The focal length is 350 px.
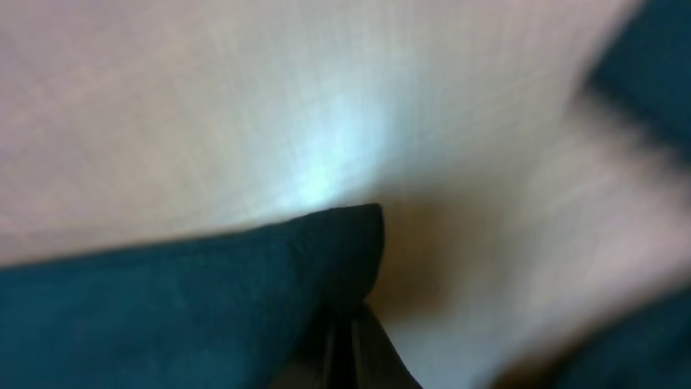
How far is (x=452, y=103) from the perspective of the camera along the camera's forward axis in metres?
0.123

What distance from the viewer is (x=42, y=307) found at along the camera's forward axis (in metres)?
0.139

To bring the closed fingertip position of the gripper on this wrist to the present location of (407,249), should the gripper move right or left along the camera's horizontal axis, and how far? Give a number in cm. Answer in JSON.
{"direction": "right", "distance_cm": 2.3}

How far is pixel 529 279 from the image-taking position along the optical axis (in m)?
0.118

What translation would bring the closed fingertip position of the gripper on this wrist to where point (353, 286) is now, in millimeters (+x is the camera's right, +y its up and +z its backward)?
(4, 1, -30)

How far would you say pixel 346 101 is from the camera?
0.128 metres

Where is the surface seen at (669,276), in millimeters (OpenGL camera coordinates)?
(106, -27, -113)

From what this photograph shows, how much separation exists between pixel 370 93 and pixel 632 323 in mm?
117

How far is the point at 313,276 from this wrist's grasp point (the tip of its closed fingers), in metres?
0.034

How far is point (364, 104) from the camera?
0.417ft

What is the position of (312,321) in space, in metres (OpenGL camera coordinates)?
(-0.007, -0.029, -0.079)

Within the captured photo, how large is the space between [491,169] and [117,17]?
0.157 meters

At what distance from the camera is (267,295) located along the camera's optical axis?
0.424 ft

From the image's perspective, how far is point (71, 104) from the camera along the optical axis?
142 mm

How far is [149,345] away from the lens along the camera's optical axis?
0.454ft

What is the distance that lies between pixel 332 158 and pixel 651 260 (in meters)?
0.111

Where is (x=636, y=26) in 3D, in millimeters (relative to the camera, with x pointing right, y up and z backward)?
(99, 56, -117)

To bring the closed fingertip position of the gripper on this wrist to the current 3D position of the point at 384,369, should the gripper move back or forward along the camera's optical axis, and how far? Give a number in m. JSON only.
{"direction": "back", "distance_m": 0.035}

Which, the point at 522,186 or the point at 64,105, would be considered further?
the point at 64,105

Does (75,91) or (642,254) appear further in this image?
(75,91)

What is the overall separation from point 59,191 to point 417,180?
5.61 inches

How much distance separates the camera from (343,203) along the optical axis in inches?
4.99

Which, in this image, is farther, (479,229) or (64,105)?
(64,105)

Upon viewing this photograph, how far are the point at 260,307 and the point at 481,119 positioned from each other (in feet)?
0.342

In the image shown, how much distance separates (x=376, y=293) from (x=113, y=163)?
11.4cm
